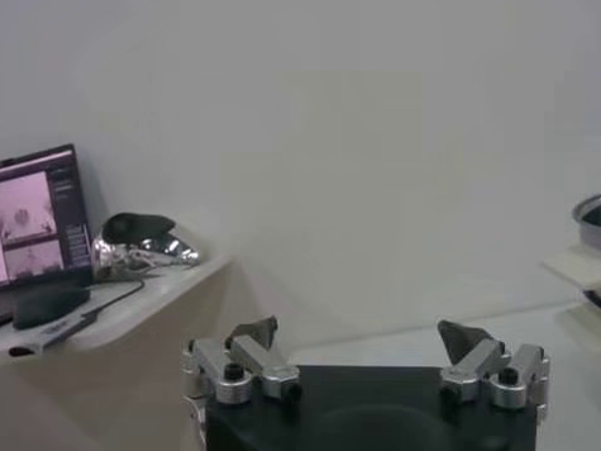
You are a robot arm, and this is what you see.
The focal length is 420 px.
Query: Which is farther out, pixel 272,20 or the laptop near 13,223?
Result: the laptop near 13,223
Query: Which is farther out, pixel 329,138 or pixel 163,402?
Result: pixel 163,402
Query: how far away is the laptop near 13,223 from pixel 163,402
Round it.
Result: approximately 45 cm
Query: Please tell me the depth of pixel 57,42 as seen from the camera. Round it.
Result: approximately 79 cm
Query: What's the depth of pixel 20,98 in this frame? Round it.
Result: approximately 83 cm
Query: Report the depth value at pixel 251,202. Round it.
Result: approximately 76 cm
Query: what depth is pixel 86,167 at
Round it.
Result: approximately 82 cm
